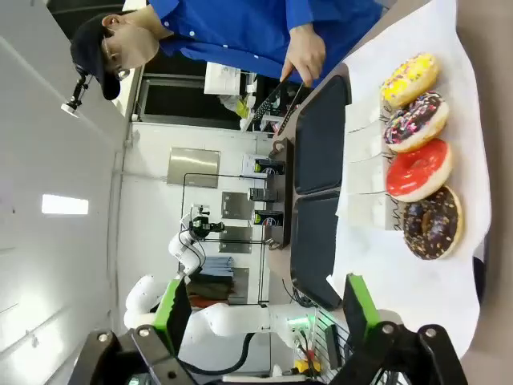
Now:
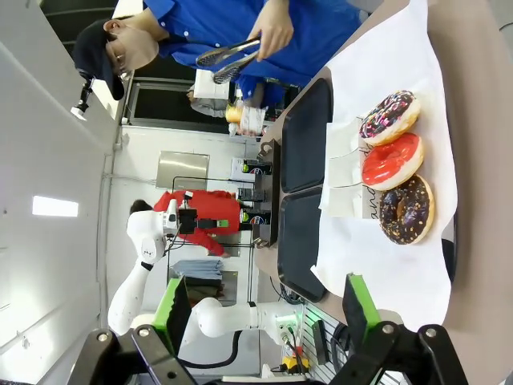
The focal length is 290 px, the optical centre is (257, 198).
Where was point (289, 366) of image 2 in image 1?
[301, 370]
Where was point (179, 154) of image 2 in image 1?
[190, 150]
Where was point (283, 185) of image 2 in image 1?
[296, 186]
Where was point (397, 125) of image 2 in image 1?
[425, 131]
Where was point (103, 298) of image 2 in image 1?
[114, 297]
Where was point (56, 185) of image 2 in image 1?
[66, 183]
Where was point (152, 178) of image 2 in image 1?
[163, 175]
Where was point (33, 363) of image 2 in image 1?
[42, 361]
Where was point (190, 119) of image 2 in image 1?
[200, 116]
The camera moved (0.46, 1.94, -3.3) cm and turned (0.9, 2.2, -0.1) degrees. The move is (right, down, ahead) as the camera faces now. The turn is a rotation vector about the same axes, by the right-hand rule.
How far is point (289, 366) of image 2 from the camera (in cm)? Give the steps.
In image 1: (301, 370)
Lens distortion: too large to triangulate
Depth: about 96.8 cm
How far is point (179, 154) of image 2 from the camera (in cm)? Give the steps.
In image 1: (190, 150)
Lens distortion: small
Corrected for the turn = (190, 150) rotated by (-0.9, -2.2, 0.1) degrees = (178, 154)
Disparity in x = 178 - 179 = -1 px, too small to triangulate
Depth: about 470.0 cm
